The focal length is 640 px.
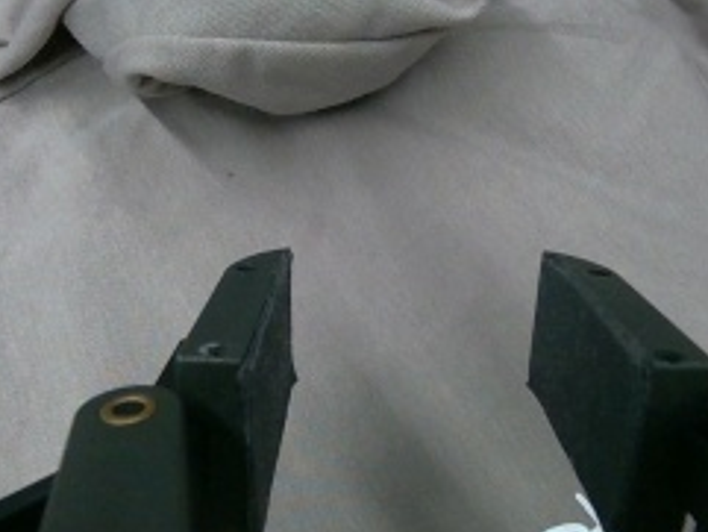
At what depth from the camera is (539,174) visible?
172mm

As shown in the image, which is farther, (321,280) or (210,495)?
(321,280)

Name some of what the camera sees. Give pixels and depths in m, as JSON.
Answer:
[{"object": "fabric", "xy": [465, 121], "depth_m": 0.180}]

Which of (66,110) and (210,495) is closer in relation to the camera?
(210,495)

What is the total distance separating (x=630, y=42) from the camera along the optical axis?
19.2 centimetres

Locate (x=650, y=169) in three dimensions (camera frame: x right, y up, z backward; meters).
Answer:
(0.080, 0.026, -0.172)

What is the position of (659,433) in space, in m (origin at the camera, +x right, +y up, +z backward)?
(0.033, -0.018, -0.069)

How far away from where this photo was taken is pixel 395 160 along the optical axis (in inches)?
6.88

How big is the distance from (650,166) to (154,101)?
0.462 ft

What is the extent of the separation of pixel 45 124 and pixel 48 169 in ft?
0.052

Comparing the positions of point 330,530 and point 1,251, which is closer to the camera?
point 330,530

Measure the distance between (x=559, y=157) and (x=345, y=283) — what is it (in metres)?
0.069

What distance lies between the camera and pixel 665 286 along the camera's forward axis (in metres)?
0.156

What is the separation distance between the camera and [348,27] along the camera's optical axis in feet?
0.524

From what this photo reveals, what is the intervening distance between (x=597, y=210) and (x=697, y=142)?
0.124ft

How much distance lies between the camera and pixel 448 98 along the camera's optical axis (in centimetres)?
18.4

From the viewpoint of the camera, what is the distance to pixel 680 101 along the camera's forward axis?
0.182 m

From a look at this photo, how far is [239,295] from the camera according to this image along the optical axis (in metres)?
0.087
